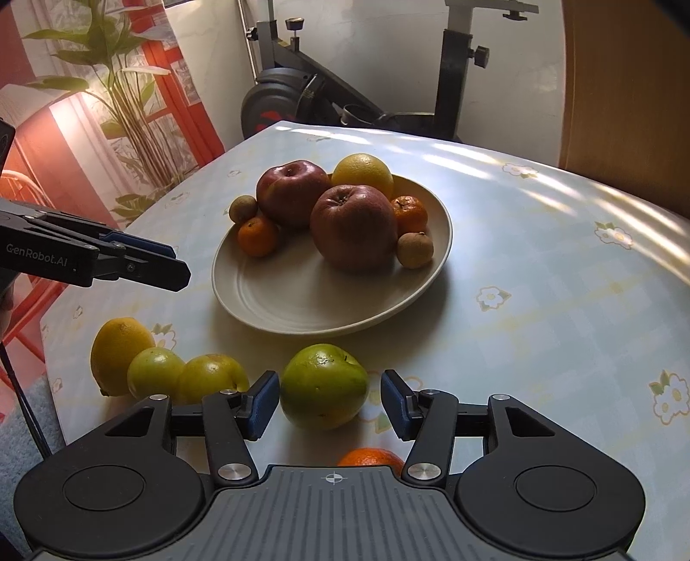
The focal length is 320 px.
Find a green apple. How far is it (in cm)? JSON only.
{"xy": [324, 384], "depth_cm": 13.6}
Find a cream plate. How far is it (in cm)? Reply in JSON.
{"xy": [288, 293], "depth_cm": 25.0}
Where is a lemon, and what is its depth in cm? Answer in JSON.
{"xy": [120, 339], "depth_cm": 20.0}
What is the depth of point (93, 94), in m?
0.484
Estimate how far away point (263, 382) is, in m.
0.122
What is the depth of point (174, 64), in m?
0.615
